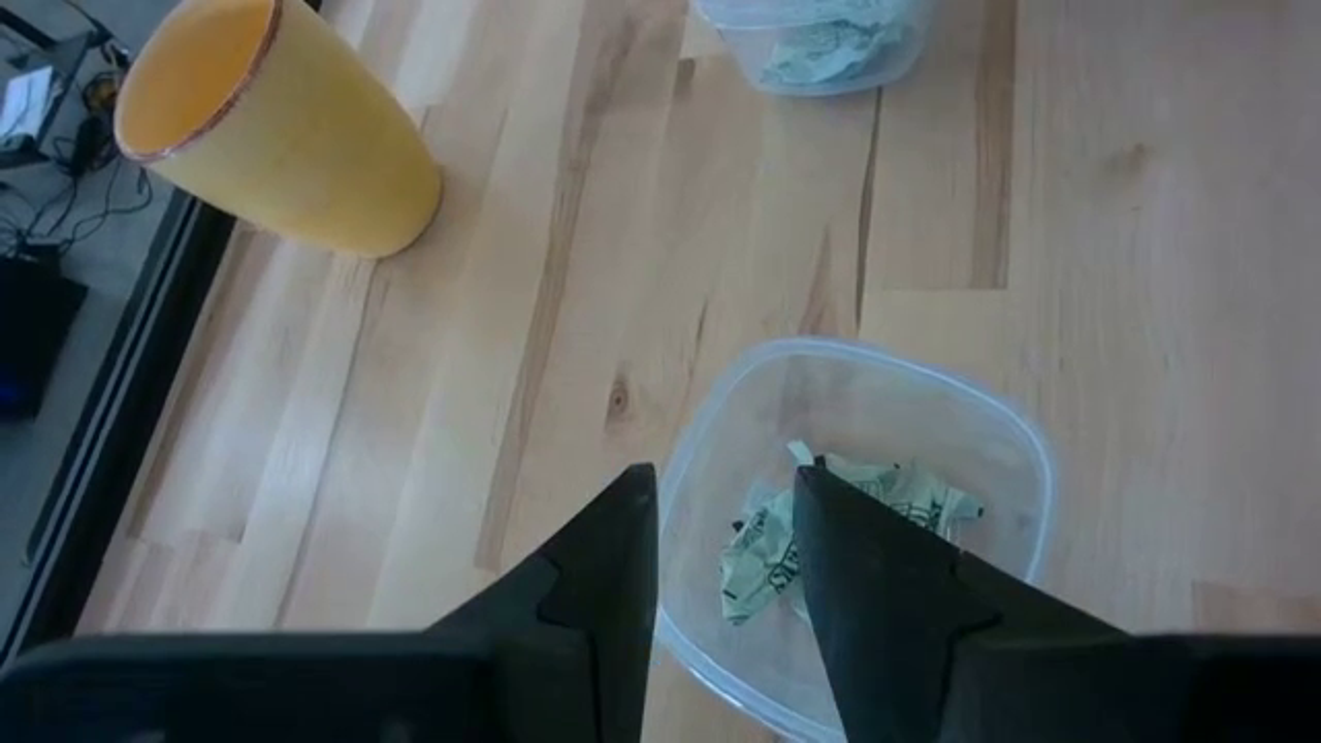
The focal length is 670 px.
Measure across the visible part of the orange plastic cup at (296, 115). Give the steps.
Actual size ~ 7.8 cm
Edges: (242, 215), (339, 38)
Size in pixels = sqrt((339 - 242)**2 + (215 - 38)**2) = 202 px
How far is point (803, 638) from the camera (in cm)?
19.3
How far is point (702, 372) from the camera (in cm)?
23.6
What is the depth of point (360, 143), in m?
0.266
